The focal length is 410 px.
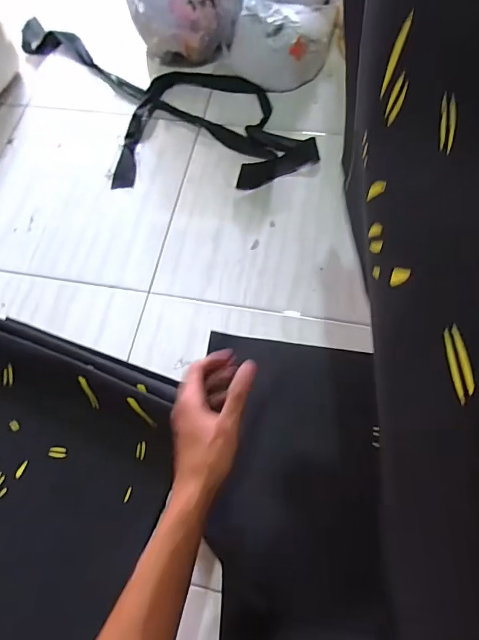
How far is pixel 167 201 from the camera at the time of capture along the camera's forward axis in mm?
757

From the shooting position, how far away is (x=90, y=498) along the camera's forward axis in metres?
0.565

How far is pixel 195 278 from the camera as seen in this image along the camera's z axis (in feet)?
2.303

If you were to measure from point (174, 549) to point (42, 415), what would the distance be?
1.133ft

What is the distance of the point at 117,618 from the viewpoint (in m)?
0.354

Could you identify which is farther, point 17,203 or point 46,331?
point 17,203

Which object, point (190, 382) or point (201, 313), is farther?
point (201, 313)

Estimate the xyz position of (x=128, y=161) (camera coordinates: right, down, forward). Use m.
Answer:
(-0.212, -0.304, 0.792)

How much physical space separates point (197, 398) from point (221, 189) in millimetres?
457

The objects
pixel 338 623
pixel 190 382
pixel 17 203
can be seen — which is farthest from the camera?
pixel 17 203

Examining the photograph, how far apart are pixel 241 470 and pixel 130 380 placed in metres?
0.202

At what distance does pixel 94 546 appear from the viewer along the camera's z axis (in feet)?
1.783

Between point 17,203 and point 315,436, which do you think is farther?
point 17,203

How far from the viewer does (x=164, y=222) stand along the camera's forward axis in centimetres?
74.3

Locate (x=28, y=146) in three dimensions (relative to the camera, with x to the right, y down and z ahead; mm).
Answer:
(-415, -343, 818)

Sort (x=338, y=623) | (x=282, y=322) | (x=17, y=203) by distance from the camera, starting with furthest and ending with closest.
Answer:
(x=17, y=203), (x=282, y=322), (x=338, y=623)

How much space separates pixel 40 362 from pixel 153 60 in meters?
0.704

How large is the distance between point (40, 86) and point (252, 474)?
86.3 centimetres

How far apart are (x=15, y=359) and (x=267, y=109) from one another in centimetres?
64.5

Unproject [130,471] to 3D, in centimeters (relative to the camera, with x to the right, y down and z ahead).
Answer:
(-15.2, 21.1, 58.4)

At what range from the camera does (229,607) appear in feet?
1.716

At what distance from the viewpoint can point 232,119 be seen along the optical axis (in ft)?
2.645

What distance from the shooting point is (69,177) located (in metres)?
0.791
